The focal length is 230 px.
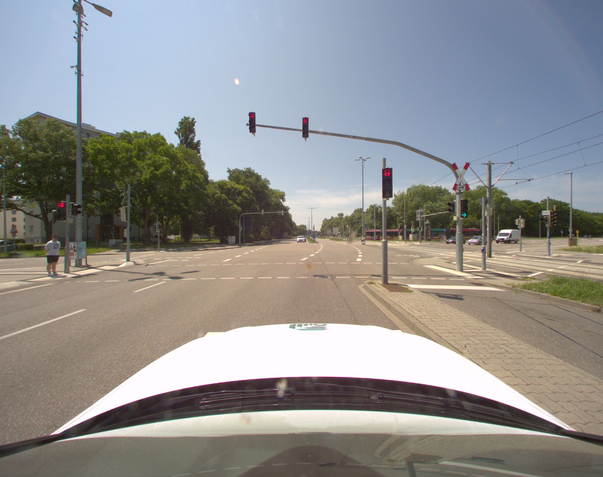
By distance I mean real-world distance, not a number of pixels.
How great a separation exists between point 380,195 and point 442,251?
21.7 meters

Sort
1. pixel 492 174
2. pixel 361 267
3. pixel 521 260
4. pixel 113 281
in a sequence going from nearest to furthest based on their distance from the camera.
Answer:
1. pixel 113 281
2. pixel 361 267
3. pixel 521 260
4. pixel 492 174

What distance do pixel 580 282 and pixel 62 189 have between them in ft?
155

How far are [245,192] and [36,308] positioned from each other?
1544 inches

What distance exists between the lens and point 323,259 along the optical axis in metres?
14.1

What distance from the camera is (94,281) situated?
861 cm

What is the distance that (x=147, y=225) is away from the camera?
3743 centimetres

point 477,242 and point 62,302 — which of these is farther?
point 477,242

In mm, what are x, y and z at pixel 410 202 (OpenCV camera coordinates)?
(36966, -11918, 77667)

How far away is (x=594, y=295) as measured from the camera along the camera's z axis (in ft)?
18.0

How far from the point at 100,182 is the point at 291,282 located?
38.1 meters

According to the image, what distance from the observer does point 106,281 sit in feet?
28.1

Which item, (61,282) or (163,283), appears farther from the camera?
(61,282)

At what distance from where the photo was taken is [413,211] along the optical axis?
77.2m

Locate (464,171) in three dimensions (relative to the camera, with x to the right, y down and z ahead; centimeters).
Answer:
(722, -291, 1015)

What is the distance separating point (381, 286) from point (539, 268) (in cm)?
1097

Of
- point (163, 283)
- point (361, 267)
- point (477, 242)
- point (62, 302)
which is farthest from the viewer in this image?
point (477, 242)

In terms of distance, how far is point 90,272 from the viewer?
1089cm

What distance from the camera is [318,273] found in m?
9.24

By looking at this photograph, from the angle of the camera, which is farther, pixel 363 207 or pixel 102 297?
pixel 363 207

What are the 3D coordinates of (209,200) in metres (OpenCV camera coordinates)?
(-14.82, -5.97, 37.56)

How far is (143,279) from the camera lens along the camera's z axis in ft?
28.5

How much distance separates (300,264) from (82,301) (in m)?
8.13
